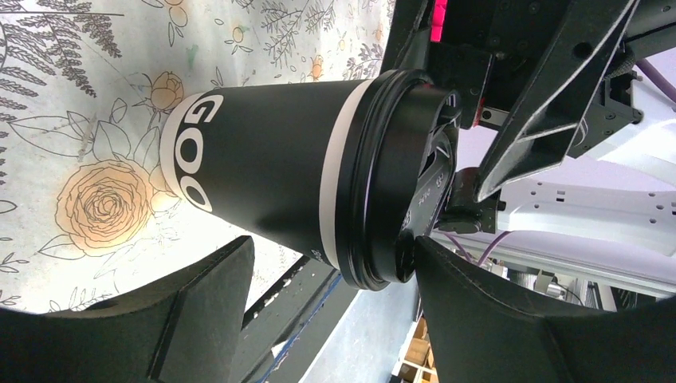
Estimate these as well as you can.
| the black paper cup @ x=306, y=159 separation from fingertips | 4.7 cm. |
